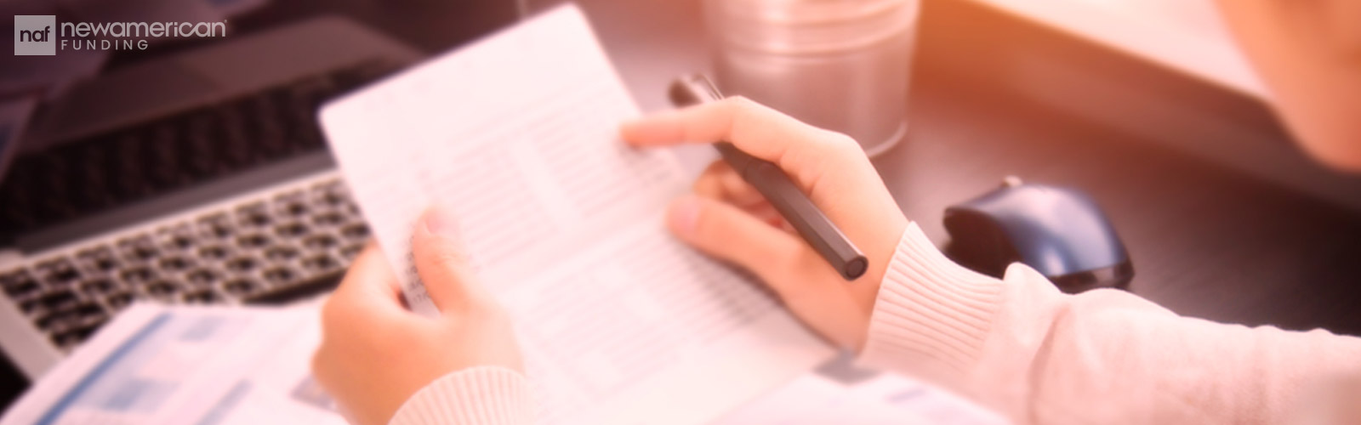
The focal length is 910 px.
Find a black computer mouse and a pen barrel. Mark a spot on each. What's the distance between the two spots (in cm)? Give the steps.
Black computer mouse: pixel (1039, 236), depth ≈ 46.3 cm
Pen barrel: pixel (777, 189), depth ≈ 46.3 cm
Difference across the image ≈ 13.5 cm
Depth difference = 46.3 - 46.3 = 0.0 cm
Total distance = √(difference across the image² + depth difference²) = √(13.5² + 0.0²) = 13.5 cm
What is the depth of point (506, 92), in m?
0.555
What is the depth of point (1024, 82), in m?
0.615
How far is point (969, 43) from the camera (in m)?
0.644
